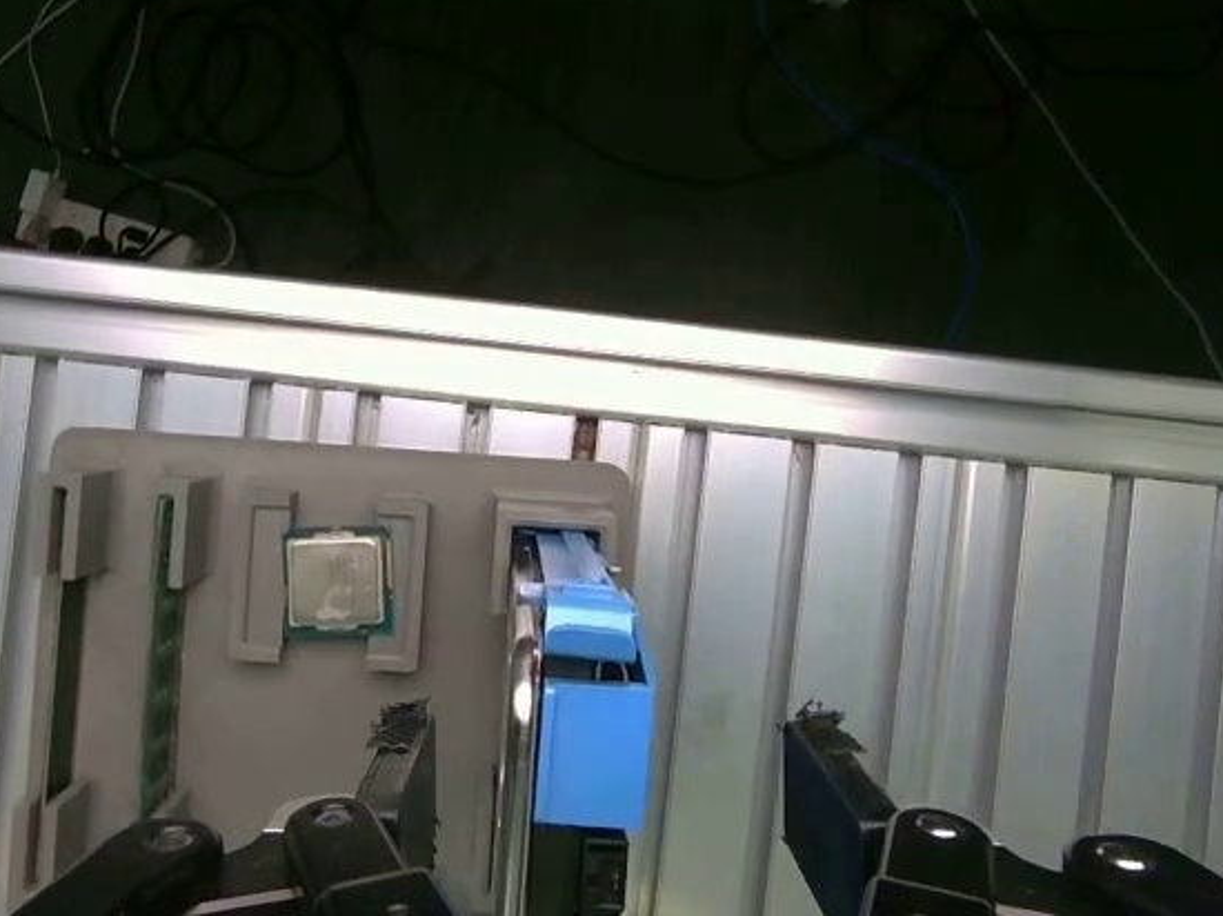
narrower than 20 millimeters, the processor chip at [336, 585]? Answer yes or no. no
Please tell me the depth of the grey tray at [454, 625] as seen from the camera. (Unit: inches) Roughly 12.2 inches.
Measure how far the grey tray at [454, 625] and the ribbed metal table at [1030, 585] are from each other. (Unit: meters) roughly 0.211 meters
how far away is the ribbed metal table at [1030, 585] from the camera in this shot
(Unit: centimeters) Maybe 32.0 centimeters.
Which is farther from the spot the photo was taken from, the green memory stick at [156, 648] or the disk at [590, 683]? the green memory stick
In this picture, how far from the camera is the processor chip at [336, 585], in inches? I'd estimate 11.7 inches.
